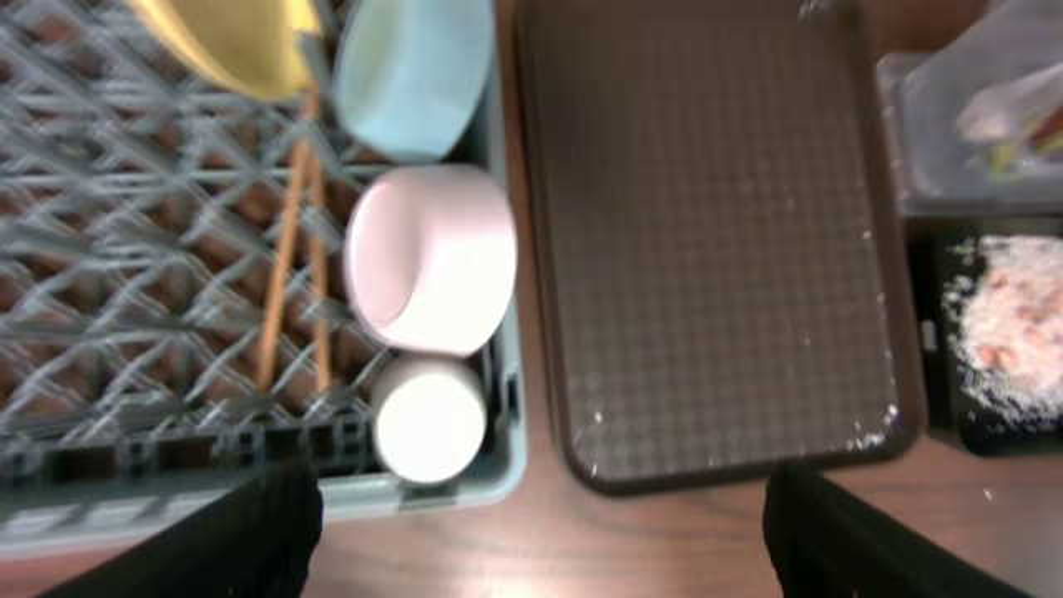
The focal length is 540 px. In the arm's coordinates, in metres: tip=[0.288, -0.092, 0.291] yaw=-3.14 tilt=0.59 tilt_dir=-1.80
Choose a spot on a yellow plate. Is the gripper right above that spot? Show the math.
Yellow plate: at (230, 35)
Going straight down, the gripper lands at: (476, 406)
Gap right in the image ≈ -0.145 m
Gap up in the image ≈ 0.205 m
Image right, in the arm's axes = (cos(yaw), sin(yaw)) = (cos(-3.14), sin(-3.14)) = (-1.000, -0.002)
Image up, in the arm's axes = (-sin(yaw), cos(yaw)) = (0.002, -1.000)
Move = gap right * image right + gap up * image up = -0.145 * (-1.000, -0.002) + 0.205 * (0.002, -1.000) = (0.145, -0.205) m
Target = tip + move = (0.288, -0.092) + (0.145, -0.205) = (0.433, -0.297) m
Distance to move = sqrt(0.145^2 + (-0.205)^2) = 0.251 m
Lined up (within 0.02 m)? 0.251 >= 0.02, so no
